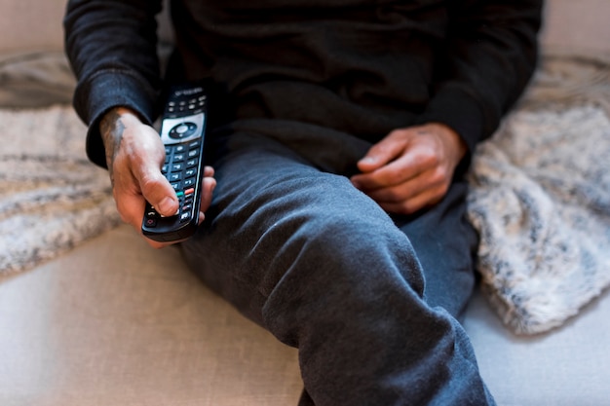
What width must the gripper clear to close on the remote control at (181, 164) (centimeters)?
4.2 centimeters
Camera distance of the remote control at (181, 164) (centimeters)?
113.4 centimeters
